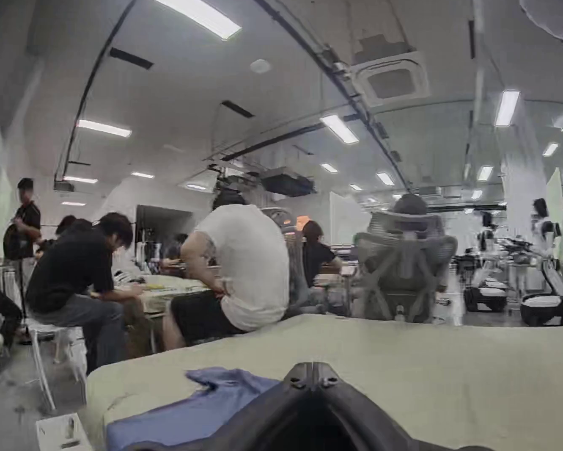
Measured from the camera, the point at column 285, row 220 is 1.59m away.
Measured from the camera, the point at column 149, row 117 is 5.55m away.
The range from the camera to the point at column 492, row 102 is 3.95m.
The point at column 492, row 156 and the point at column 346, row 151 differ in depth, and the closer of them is the point at column 492, row 156.
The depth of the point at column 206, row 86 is 4.95m.
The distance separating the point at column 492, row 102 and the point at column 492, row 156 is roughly 1.69m.
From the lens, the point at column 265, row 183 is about 7.48m away.
